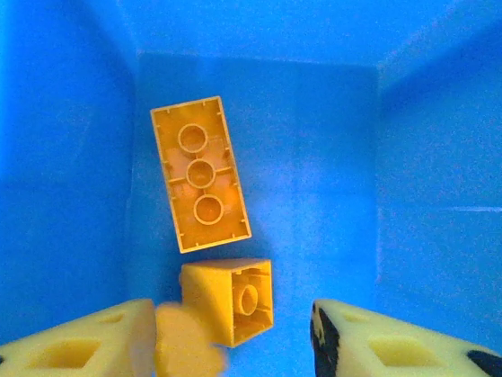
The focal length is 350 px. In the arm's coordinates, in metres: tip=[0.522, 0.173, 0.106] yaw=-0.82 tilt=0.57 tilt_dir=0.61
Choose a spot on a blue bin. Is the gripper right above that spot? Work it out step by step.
Blue bin: at (365, 84)
Spot straight below the gripper: (221, 285)
Offset right in the image ≈ 0.078 m
Offset up in the image ≈ 0.095 m
Image right, in the arm's axes = (cos(yaw), sin(yaw)) = (cos(-0.82), sin(-0.82)) = (0.682, -0.731)
Image up, in the arm's axes = (-sin(yaw), cos(yaw)) = (0.731, 0.682)
Move = offset right · image right + offset up · image up = 0.078 · (0.682, -0.731) + 0.095 · (0.731, 0.682) = (0.123, 0.008) m
Goal = tip + move = (0.522, 0.173) + (0.123, 0.008) = (0.645, 0.181) m
Distance to move = √(0.123² + 0.008²) = 0.123 m
Lined up (within 0.02 m)? 0.123 ≥ 0.02, so no
